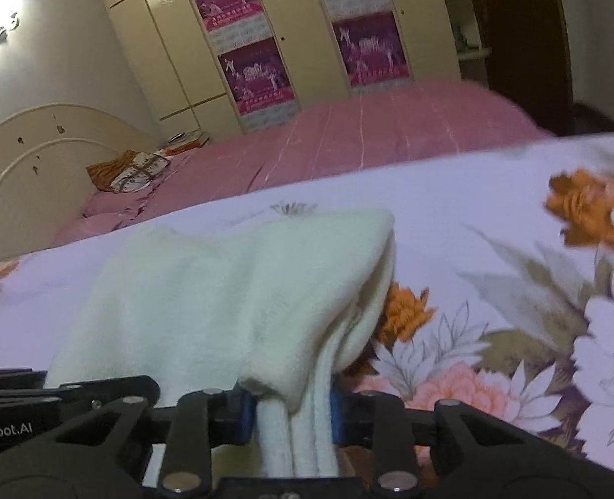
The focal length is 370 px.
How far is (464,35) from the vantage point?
7.485 ft

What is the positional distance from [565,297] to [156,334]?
0.225 m

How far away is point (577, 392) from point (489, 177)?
0.710ft

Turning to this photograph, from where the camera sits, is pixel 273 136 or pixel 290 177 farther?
pixel 273 136

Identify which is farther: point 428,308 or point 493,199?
point 493,199

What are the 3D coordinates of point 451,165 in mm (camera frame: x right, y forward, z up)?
(140, 332, 85)

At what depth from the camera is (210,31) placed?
6.651 feet

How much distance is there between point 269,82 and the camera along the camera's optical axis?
88.27 inches

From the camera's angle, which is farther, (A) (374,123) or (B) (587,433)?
(A) (374,123)

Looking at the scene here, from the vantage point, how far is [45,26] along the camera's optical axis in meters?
1.360

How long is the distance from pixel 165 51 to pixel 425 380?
8.539 feet

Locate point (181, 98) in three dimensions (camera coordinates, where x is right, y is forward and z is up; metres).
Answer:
(-0.856, 2.299, 1.073)

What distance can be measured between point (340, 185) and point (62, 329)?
1.012 feet

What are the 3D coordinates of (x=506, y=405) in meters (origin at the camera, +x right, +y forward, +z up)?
(0.095, 0.141, -0.069)

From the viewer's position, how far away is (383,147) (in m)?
1.122

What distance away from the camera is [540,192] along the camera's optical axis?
0.854 ft

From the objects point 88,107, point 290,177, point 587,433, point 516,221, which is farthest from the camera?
point 88,107

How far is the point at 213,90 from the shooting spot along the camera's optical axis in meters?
2.273

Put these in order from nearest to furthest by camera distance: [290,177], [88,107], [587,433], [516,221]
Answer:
[587,433]
[516,221]
[290,177]
[88,107]

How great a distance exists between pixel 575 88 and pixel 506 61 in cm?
80.3

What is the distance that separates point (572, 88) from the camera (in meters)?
2.405

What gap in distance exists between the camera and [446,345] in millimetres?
178

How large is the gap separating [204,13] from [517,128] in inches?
78.13
